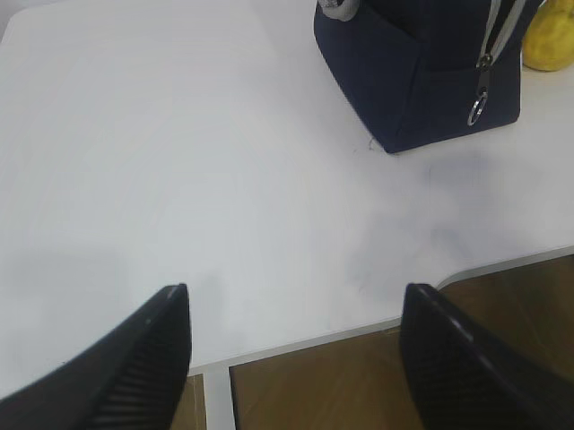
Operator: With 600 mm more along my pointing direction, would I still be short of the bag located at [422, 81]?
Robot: No.
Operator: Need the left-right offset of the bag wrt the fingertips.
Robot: Right 104 mm.
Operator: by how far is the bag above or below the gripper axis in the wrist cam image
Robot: Up 35 mm.
